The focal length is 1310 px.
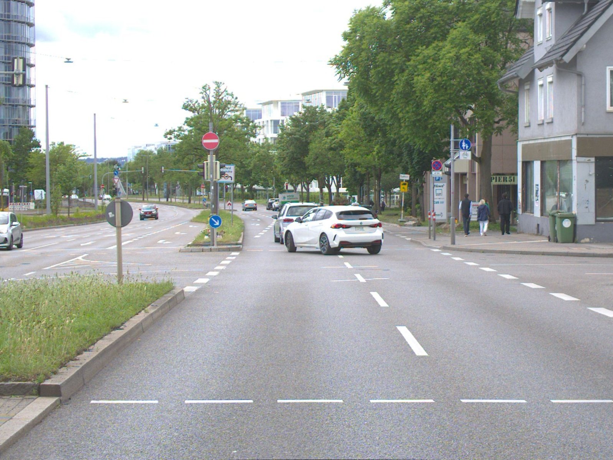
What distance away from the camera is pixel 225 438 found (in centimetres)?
863

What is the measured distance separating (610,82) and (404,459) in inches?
1465

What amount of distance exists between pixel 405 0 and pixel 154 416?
56.4 meters

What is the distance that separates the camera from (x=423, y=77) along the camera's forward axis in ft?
198

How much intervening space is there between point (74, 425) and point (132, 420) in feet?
1.43

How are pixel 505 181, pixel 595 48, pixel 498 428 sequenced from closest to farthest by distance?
pixel 498 428 → pixel 595 48 → pixel 505 181

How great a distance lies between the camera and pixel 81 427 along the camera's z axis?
896 cm

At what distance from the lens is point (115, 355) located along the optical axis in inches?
474

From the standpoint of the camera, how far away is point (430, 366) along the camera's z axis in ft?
40.7

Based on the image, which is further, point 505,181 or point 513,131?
point 505,181

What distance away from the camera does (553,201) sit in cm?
4997

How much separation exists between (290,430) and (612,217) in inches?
1431

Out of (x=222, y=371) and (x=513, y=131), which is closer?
(x=222, y=371)

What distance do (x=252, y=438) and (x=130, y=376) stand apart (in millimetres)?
3101

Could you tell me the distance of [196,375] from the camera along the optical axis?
11.6 m

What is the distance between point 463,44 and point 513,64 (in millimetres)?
2575

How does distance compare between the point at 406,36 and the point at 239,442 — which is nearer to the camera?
the point at 239,442

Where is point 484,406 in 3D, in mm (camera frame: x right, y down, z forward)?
(1354, 1334, 9995)

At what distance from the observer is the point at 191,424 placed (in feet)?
29.9

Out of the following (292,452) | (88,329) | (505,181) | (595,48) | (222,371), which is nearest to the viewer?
(292,452)

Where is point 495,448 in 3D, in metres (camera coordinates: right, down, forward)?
(1.19, 1.37, 8.27)

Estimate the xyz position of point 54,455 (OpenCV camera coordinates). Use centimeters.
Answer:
(-154, 137, 802)

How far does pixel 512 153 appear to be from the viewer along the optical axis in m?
74.3
